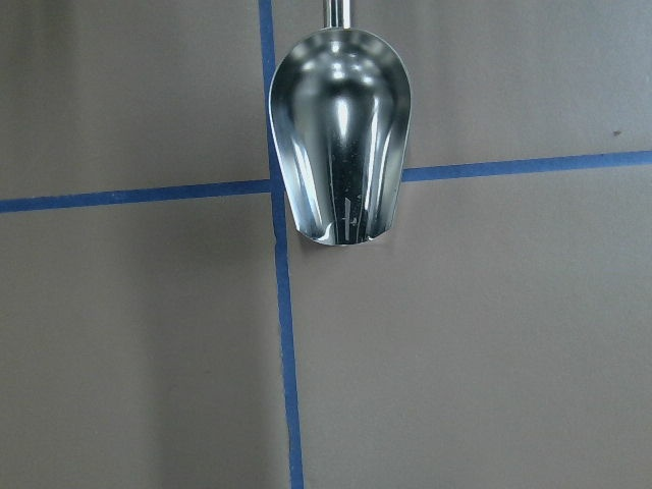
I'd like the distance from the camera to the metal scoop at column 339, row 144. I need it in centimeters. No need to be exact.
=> approximately 33 centimeters
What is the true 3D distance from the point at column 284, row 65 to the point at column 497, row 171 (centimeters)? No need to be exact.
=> approximately 17 centimeters
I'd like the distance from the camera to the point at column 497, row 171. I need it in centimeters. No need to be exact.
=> approximately 36 centimeters
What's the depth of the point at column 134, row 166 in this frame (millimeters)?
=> approximately 361 millimeters
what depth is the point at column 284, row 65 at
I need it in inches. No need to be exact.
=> approximately 12 inches
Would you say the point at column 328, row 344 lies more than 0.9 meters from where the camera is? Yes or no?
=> no
